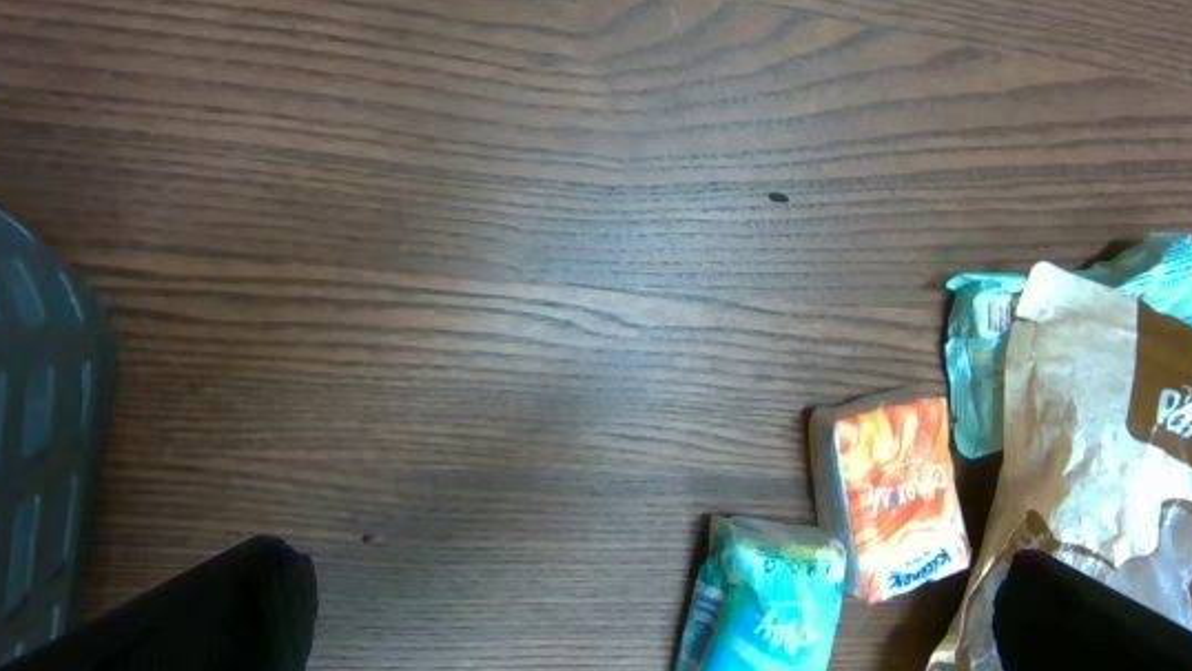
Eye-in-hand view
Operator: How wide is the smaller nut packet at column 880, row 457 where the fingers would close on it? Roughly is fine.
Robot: about 2 in
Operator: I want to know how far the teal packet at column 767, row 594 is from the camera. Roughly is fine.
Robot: about 10 in
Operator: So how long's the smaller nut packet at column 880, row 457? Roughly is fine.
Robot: about 3 in
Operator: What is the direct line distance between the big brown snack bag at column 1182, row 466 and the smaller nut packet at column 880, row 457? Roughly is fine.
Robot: about 4 in
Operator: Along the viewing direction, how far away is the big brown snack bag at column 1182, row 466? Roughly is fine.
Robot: about 10 in
